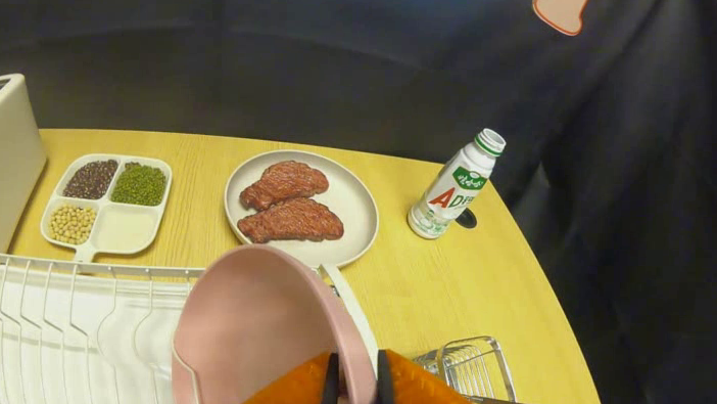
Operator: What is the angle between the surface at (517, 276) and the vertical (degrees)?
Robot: 90 degrees.
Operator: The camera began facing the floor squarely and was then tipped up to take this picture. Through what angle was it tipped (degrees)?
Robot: 48 degrees.
